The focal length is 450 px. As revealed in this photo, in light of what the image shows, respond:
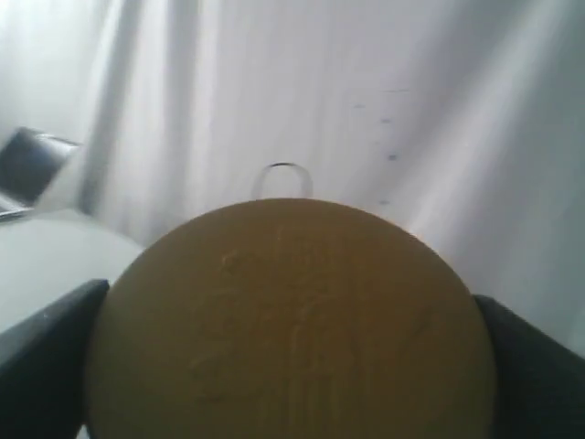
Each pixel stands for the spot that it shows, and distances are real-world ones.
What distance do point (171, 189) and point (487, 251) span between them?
0.74 metres

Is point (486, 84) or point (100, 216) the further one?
point (100, 216)

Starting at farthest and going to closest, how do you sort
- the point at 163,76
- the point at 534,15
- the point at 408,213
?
1. the point at 163,76
2. the point at 408,213
3. the point at 534,15

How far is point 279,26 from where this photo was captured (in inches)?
31.92

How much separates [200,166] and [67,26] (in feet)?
1.94

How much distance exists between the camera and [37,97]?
1.42 metres

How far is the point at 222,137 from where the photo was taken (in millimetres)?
970

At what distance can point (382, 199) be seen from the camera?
2.506 feet

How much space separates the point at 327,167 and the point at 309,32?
0.24 m

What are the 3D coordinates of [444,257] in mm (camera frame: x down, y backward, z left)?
(91, -712, -241)

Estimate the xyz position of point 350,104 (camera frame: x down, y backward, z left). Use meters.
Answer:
(-0.161, -0.762, -0.100)

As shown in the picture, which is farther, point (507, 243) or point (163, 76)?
point (163, 76)

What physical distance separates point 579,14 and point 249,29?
0.53 m

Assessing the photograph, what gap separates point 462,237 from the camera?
2.261ft

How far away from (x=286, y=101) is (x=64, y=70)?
79.1 centimetres

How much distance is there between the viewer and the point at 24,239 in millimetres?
1050

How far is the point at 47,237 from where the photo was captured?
3.529ft

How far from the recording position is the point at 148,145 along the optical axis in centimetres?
113.3

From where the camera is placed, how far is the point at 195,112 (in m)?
1.00

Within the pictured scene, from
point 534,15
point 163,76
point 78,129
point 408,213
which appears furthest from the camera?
point 78,129

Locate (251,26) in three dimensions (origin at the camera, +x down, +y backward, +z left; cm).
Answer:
(-32.4, -85.0, 7.5)

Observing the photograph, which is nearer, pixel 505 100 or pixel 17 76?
pixel 505 100

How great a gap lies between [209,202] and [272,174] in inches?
8.19
